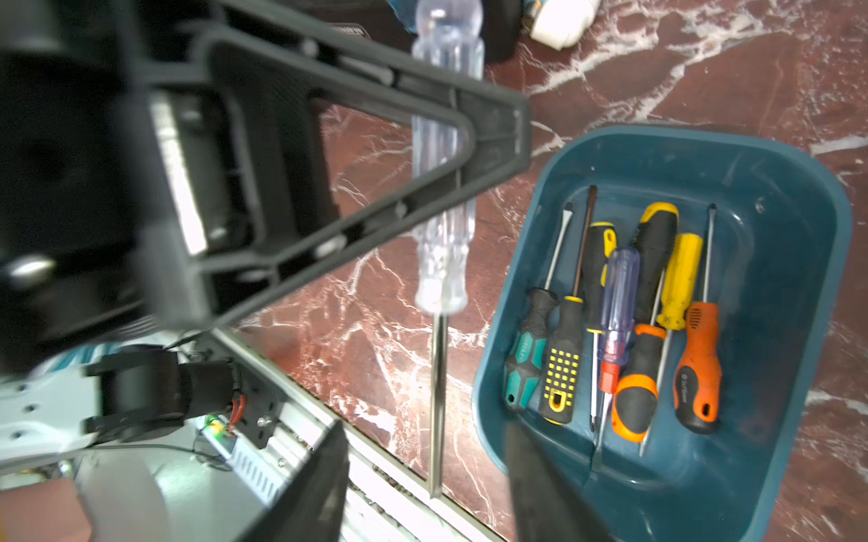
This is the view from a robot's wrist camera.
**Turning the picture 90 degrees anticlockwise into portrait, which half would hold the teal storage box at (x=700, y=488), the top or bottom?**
top

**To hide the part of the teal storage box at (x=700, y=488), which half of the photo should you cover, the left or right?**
right

